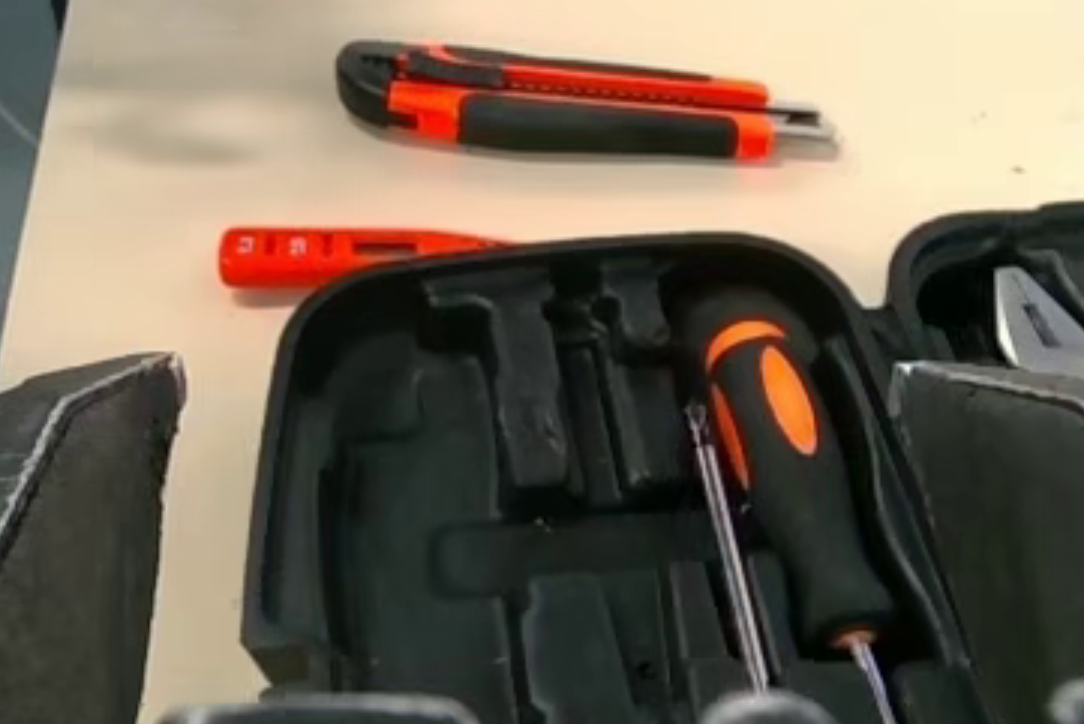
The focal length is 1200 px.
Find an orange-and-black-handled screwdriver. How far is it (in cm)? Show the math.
Pixel: (439, 94)
Opposite edges: (338, 81), (830, 138)
Span in the image = √((830 − 338)² + (138 − 81)²) = 495 px
Real span ≈ 15.4 cm
Depth = focal length × real span / span in the image = 1200 × 15.4 / 495 = 37.3 cm
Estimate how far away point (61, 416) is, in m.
0.076
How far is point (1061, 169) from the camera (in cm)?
35.8
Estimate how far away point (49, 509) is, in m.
0.070
